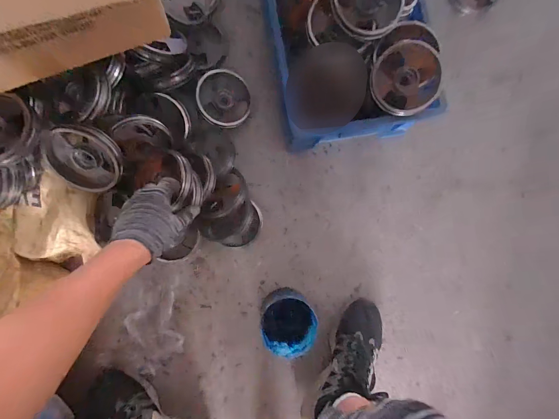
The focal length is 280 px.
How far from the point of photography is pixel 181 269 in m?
0.620

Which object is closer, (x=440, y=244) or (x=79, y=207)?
(x=79, y=207)

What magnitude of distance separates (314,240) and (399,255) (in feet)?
0.676

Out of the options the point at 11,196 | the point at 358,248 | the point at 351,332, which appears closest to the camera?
the point at 11,196

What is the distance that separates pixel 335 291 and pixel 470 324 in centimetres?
31.2

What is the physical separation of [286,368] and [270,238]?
0.287m

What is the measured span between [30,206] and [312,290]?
571mm

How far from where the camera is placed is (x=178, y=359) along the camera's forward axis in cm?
61.5

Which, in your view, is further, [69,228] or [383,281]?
[383,281]

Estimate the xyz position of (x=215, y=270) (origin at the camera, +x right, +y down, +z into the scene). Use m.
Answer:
(-0.141, 0.135, 0.625)

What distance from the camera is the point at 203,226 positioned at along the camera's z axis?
615mm

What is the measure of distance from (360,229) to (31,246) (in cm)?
66.6

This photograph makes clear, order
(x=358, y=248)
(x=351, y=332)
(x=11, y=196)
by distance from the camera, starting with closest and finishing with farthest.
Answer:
1. (x=11, y=196)
2. (x=351, y=332)
3. (x=358, y=248)

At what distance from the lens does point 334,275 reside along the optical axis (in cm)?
64.7

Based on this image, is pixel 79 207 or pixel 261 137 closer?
pixel 79 207

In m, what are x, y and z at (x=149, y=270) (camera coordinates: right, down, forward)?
(-0.279, 0.132, 0.610)

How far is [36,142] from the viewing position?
0.461 m

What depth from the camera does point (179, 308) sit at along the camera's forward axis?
2.032 feet

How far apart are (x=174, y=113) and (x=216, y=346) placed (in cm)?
49.9

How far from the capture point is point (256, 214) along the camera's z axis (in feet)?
2.025

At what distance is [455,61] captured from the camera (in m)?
0.653

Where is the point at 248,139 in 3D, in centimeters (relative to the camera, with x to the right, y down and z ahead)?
(-6.8, -15.6, 63.2)

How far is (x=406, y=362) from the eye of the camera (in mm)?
658
